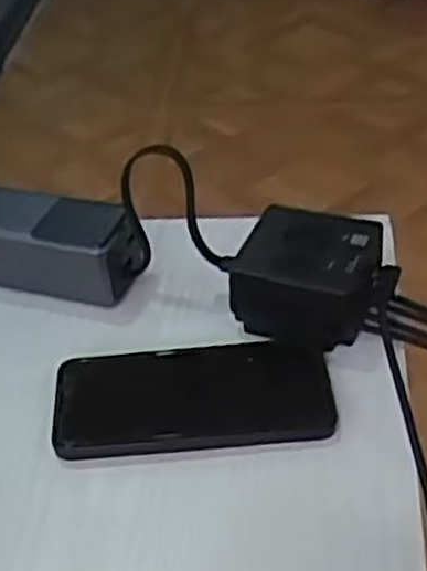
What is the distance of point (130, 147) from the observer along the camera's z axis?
8.997 ft

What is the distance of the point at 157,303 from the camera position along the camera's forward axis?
563mm

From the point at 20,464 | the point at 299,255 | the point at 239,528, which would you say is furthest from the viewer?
the point at 299,255

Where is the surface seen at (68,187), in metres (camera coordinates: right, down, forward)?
(-0.450, -0.301, 2.642)

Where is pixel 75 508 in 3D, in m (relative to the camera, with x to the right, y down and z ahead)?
(-0.074, 0.119, 0.433)

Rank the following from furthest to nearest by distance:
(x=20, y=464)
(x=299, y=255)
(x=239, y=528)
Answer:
1. (x=299, y=255)
2. (x=20, y=464)
3. (x=239, y=528)

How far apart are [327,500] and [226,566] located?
2.53 inches

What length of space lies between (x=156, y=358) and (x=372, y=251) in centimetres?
14.8

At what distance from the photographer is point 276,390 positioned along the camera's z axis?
0.487 metres

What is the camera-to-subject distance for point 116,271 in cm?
56.1

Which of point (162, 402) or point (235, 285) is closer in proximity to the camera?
point (162, 402)

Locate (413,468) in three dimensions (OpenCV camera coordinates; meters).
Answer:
(0.104, 0.095, 0.431)

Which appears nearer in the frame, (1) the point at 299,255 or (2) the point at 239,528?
(2) the point at 239,528

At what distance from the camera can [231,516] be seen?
423 millimetres

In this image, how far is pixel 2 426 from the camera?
0.482 m

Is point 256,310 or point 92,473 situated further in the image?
point 256,310

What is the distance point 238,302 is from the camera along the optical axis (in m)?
0.530

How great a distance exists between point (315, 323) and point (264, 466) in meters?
0.109

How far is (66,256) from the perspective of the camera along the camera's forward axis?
1.794ft

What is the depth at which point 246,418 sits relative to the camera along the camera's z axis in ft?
1.527

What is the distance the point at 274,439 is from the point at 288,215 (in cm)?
16.1

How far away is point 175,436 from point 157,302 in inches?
5.15

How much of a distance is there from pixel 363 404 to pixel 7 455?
206 millimetres
